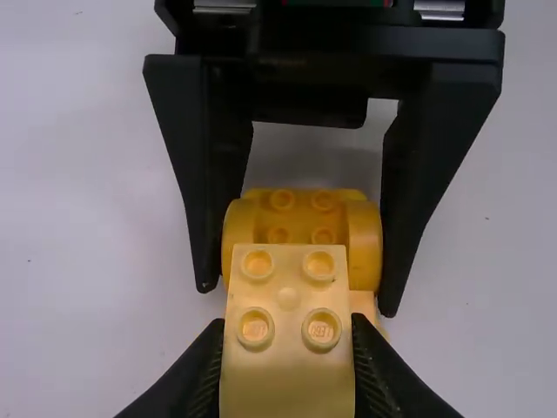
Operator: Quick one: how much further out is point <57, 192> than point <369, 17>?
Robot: 0.078 m
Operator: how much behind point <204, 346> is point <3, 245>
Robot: 0.081 m
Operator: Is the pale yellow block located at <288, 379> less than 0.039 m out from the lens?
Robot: no
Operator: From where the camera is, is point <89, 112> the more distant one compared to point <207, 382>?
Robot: yes
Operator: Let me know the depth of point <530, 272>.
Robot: 0.139 m
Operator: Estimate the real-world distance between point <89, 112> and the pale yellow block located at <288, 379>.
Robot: 0.187 m
